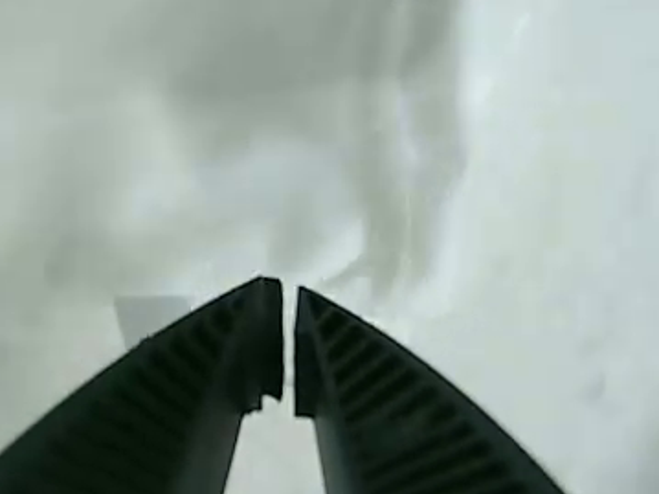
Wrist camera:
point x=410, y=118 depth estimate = 185 mm
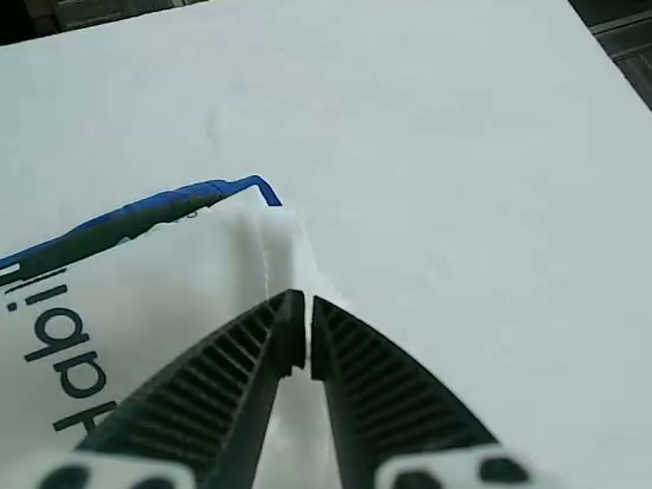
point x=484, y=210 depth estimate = 275 mm
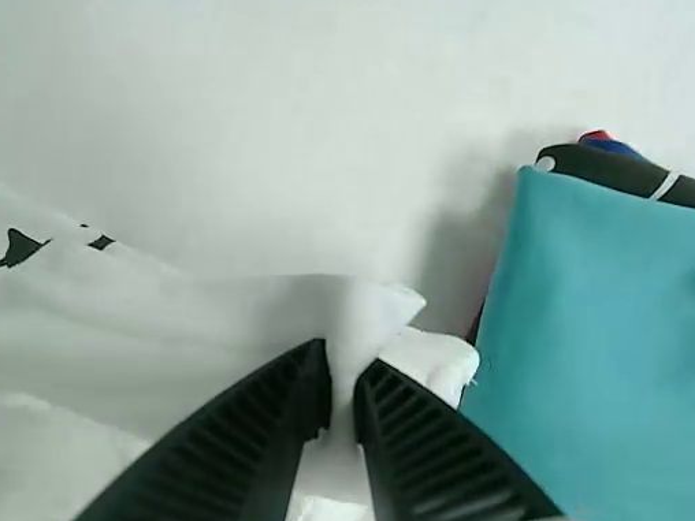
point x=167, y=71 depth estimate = 277 mm
